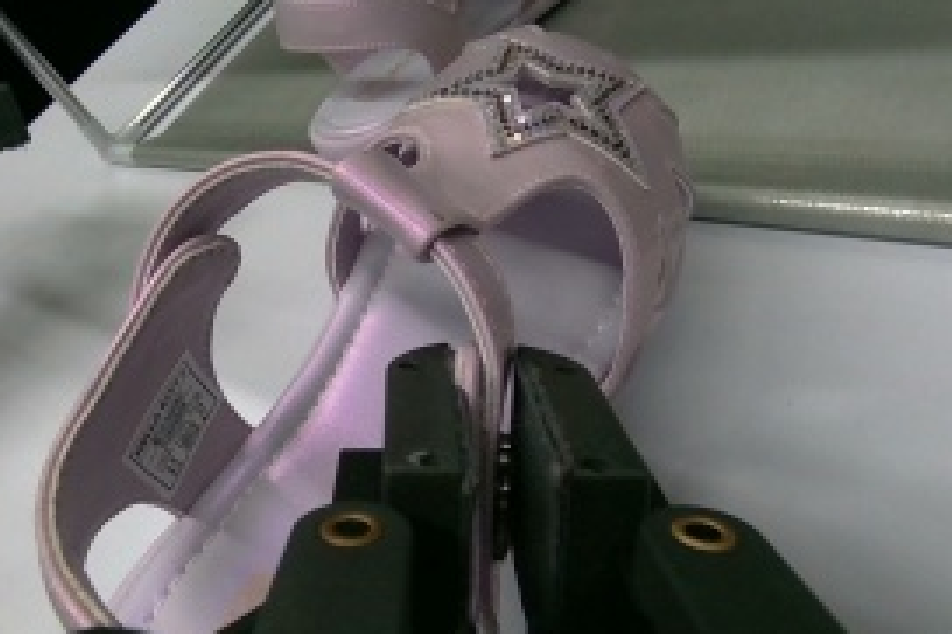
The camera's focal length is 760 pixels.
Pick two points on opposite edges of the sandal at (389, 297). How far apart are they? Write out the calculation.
Actual size ≈ 13.6 cm
Edges: (38, 504), (675, 129)
Size in the image = √((675 - 38)² + (504 - 129)²) = 739 px
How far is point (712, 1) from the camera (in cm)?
27.7
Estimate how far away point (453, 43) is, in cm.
28.4
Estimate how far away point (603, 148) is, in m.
0.129
